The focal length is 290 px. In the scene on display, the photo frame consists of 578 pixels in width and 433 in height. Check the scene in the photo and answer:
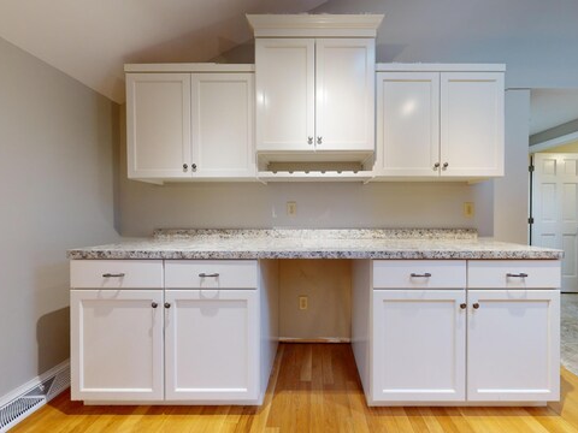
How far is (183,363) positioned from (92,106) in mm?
1890

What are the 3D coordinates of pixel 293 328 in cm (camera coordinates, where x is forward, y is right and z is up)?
(242, 5, -94)

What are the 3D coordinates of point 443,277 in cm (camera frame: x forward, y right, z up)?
(147, 83, -32)

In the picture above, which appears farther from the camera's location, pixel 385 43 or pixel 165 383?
pixel 385 43

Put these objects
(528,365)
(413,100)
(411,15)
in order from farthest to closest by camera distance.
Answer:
1. (411,15)
2. (413,100)
3. (528,365)

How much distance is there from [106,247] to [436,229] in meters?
2.27

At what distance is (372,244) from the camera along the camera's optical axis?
1.84 meters

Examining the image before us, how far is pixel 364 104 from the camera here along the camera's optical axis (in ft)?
6.03

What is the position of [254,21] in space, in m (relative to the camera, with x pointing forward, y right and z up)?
(1.83, -0.20, 1.22)

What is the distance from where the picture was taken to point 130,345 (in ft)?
5.39

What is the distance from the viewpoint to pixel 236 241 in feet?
7.24

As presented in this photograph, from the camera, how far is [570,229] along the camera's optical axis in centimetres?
367

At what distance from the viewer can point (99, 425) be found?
1612mm

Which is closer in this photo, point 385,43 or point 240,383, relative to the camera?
point 240,383

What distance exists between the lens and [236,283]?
1588 mm

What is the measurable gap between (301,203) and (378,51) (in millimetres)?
1371

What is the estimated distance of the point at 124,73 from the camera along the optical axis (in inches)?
84.5

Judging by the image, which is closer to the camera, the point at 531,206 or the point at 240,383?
the point at 240,383

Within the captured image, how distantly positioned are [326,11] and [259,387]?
2.73 meters

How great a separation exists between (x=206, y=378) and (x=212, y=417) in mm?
213

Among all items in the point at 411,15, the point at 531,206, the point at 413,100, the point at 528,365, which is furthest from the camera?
the point at 531,206

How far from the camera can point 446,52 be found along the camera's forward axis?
2.21 m

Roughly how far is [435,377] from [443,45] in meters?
2.40
